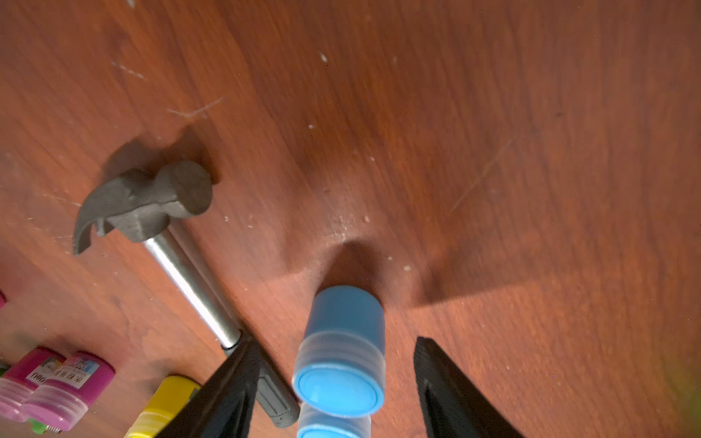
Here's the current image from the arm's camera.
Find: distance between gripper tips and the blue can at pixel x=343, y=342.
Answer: 0.7 inches
